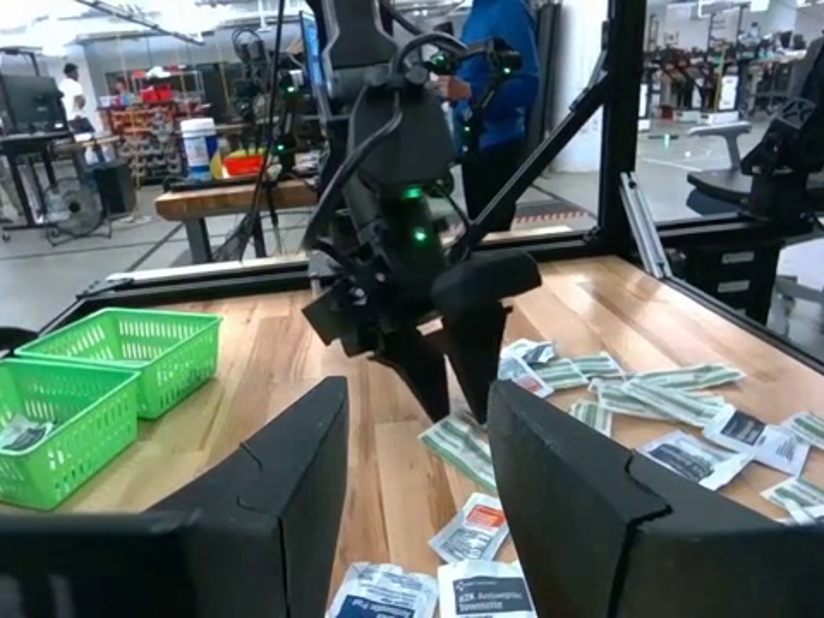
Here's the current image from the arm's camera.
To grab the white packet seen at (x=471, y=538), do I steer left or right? right
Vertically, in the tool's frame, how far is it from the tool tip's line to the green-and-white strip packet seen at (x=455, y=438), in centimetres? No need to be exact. 17 down
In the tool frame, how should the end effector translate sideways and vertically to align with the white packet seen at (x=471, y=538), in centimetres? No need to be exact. 4 right / 17 down
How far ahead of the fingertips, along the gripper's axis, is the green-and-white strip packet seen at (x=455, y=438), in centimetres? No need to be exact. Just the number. 26
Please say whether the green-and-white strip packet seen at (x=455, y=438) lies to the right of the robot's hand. yes
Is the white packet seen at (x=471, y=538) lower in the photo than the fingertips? yes
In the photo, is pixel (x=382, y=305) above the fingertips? yes
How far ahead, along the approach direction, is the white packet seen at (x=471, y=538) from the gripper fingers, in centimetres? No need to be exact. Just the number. 16
